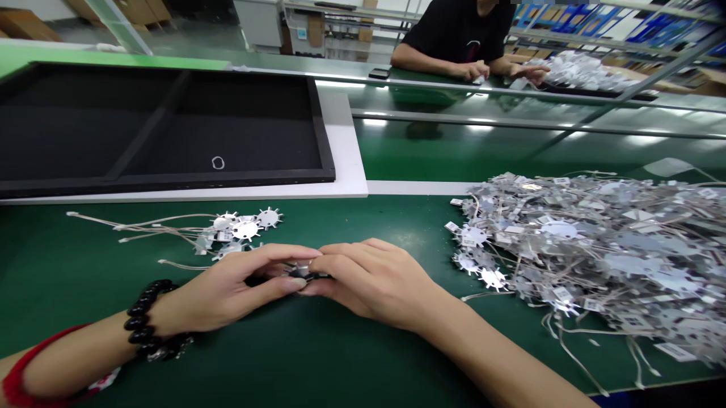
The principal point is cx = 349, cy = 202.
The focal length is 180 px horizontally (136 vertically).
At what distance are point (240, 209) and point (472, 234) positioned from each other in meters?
0.329

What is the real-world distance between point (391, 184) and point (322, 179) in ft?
0.416

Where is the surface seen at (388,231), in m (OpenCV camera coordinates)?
(0.057, 0.055, 0.255)

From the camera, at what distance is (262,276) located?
0.169 meters

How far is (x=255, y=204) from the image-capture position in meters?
0.257

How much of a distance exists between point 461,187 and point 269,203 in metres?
0.331

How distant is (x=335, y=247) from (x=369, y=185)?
18.5 centimetres

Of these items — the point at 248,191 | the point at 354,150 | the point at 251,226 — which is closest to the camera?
the point at 251,226

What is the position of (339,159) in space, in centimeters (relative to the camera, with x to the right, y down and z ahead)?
(-1.6, -9.8, 30.5)

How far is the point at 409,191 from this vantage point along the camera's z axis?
0.305 metres

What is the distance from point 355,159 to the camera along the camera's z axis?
311 millimetres

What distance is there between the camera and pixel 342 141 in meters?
0.332

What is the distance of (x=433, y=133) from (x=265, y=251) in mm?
1360

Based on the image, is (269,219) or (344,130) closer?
(269,219)

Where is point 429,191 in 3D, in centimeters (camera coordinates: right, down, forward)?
(14.3, -2.7, 31.0)

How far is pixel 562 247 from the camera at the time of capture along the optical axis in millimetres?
207

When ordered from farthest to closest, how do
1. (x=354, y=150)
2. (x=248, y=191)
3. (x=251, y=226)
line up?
1. (x=354, y=150)
2. (x=248, y=191)
3. (x=251, y=226)

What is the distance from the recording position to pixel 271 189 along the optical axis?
0.263 m

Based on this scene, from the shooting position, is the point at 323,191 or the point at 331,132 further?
the point at 331,132

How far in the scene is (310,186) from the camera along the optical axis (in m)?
0.272

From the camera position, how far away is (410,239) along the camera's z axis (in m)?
0.250

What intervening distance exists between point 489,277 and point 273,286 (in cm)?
25.5
